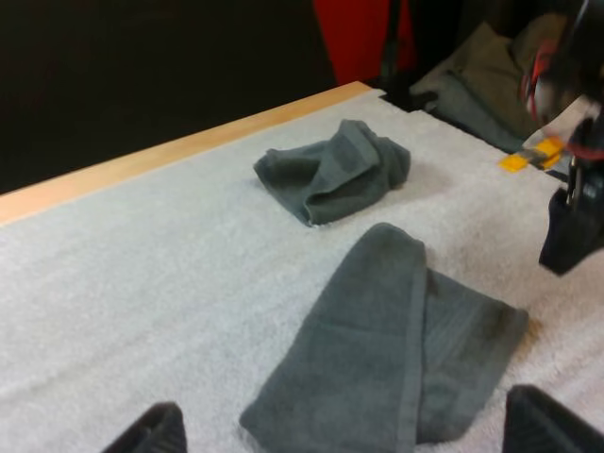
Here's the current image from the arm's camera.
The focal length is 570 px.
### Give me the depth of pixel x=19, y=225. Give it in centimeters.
Roughly 59.1 centimeters from the viewpoint.

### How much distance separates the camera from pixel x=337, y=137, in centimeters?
About 71.7 centimeters.

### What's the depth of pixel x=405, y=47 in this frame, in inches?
Roughly 42.6 inches.

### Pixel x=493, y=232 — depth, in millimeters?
Looks like 637 millimeters.

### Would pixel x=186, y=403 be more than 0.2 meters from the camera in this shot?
yes

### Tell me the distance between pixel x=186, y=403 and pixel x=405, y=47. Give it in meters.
Looks like 0.848 meters.

